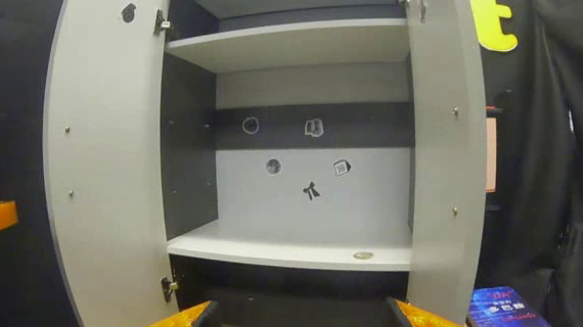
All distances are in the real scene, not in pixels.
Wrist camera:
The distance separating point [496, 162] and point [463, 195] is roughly 94.9 cm.
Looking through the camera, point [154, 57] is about 60.9 cm away.
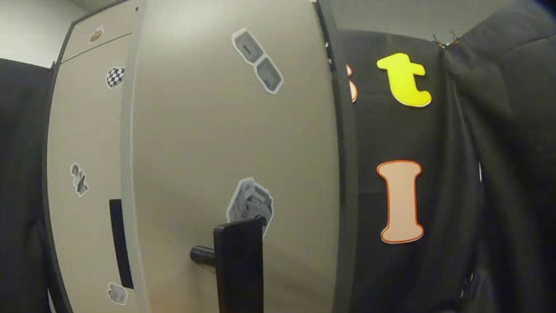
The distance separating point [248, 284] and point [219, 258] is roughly 2.7 cm.
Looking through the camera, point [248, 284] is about 12.1 cm away.
